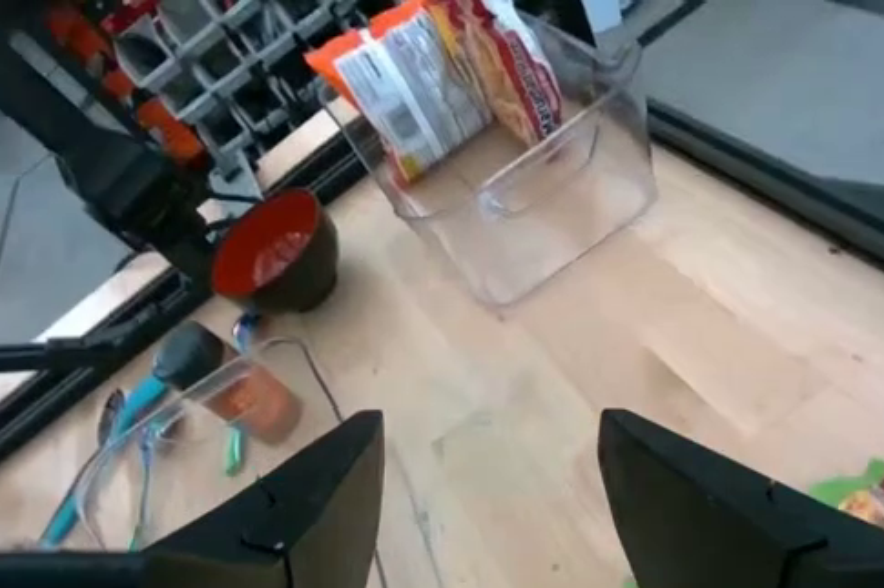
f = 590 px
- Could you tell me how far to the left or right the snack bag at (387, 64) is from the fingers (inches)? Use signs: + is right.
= -1.9
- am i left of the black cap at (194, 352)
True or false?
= false
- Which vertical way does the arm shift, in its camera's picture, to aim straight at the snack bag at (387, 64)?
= up
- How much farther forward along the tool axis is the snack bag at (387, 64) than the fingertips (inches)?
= 16.2
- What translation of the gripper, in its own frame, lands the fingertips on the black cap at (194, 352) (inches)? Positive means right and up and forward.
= (-6.5, -3.5, 9.9)
